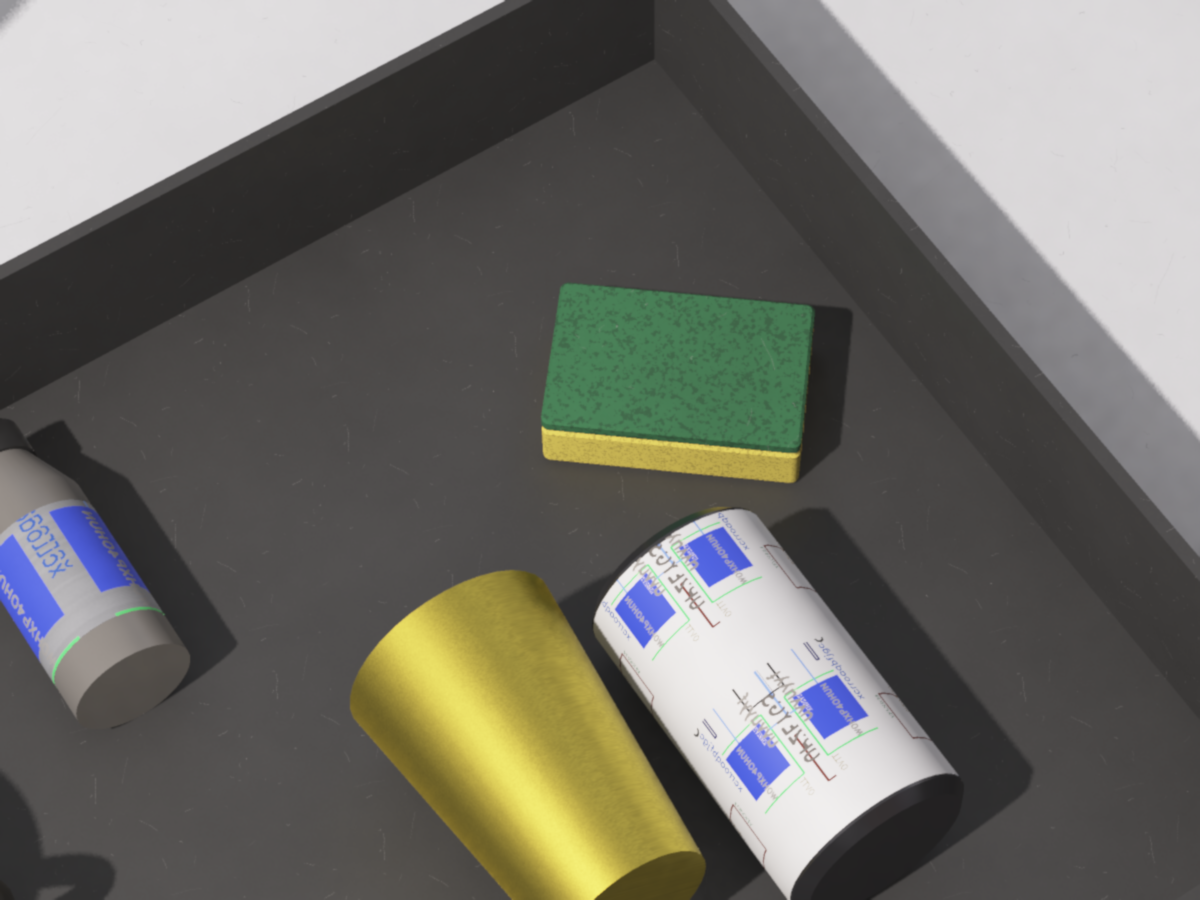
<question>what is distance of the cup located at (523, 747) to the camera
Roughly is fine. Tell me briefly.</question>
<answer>Somewhere near 40 in.</answer>
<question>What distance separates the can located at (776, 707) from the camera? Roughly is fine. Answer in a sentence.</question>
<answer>The camera is 41 in from the can located at (776, 707).</answer>
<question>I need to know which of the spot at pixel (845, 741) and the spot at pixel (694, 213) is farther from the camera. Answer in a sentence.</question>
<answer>The spot at pixel (694, 213) is deeper.</answer>
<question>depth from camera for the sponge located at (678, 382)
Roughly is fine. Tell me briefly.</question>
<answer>45 in.</answer>
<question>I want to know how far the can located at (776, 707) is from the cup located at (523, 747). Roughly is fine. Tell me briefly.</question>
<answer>Around 3 in.</answer>
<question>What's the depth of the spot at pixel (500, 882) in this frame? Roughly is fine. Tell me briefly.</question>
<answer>Roughly 40 in from the viewpoint.</answer>
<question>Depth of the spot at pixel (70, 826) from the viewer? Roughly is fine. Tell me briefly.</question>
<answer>Close to 43 in.</answer>
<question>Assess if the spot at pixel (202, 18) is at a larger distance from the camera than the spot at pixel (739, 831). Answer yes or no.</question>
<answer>yes</answer>
